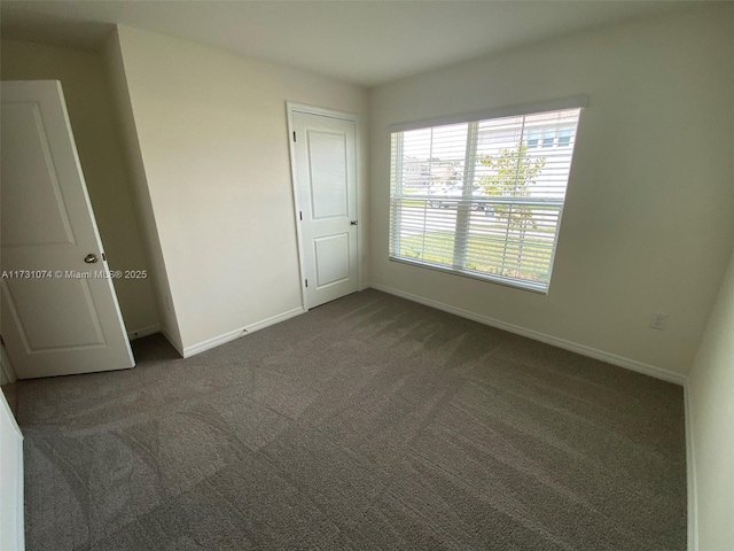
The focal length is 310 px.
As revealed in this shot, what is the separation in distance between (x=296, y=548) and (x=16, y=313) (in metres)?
2.43

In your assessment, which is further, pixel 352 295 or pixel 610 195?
pixel 352 295

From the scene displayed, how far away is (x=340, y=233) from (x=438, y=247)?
1126mm

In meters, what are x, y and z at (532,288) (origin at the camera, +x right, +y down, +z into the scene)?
(1.45, 0.12, 2.67)

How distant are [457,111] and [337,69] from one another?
3.71 ft

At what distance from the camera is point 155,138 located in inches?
82.8

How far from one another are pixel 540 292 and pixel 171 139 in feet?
10.3

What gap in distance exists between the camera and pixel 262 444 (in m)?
1.71

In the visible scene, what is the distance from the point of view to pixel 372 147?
352 cm

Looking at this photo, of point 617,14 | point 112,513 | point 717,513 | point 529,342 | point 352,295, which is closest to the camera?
point 717,513

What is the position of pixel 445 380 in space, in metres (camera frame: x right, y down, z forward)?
(0.57, 0.77, 2.23)

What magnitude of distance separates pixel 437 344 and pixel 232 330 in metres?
1.87

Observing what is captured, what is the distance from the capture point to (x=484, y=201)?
2.79 meters

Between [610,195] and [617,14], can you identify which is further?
[610,195]

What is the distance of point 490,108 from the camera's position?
2.55 metres

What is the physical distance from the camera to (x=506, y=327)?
2908mm

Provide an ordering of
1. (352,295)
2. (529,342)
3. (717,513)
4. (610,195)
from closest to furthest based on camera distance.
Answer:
(717,513)
(610,195)
(529,342)
(352,295)

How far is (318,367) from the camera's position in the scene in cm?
238

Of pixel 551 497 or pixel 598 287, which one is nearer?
pixel 551 497

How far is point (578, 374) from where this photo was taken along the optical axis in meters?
2.27

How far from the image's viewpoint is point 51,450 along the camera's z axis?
1.68m

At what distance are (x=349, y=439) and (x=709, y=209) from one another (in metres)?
2.56

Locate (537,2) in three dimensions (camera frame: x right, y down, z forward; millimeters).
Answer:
(944, -1510, 1692)
